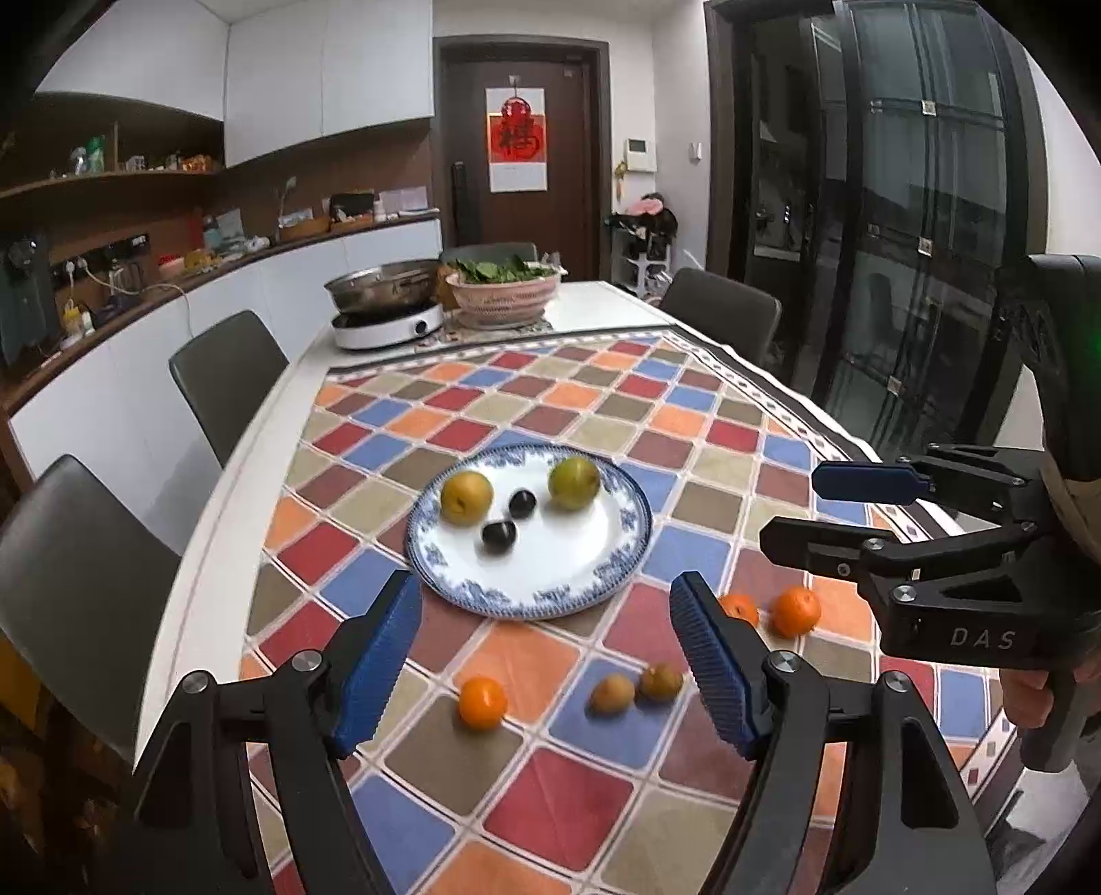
Name the wider object in real life: the blue-and-white plate seen at (563, 564) or the green-yellow fruit seen at (468, 492).
The blue-and-white plate.
In the camera's frame, what displacement brings the green-yellow fruit seen at (468, 492) to where the blue-and-white plate seen at (563, 564) is? Give left/right, up/down and forward/back. Measure in mm.
Right 82 mm, then down 58 mm, then back 20 mm.
